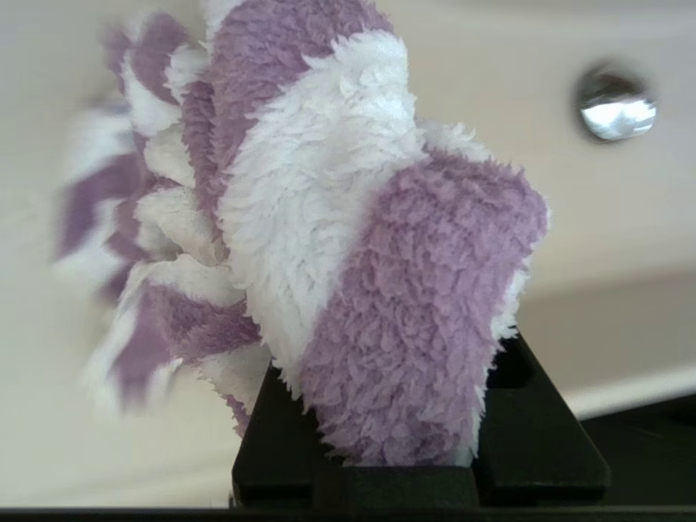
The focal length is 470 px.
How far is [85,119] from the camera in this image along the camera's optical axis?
0.27 metres

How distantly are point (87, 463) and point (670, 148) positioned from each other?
533 mm

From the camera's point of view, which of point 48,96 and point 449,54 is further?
point 449,54

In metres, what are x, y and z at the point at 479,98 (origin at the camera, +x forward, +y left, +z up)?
(0.411, -0.114, 0.141)

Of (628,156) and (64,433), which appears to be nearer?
(64,433)

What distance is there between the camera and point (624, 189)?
0.43 m

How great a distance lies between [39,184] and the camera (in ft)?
0.89

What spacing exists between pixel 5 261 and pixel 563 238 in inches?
16.70

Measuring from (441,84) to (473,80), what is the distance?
0.03 metres

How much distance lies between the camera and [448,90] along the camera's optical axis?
1.319ft

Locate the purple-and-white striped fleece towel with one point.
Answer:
(341, 247)

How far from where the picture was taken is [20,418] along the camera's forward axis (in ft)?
0.90

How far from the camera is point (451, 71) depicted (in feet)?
1.32

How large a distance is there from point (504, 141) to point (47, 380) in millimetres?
391

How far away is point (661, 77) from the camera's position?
42.8 centimetres

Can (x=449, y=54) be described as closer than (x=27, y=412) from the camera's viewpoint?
No

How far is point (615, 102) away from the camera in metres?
0.43

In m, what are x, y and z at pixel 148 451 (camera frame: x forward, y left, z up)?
(0.290, 0.125, -0.120)
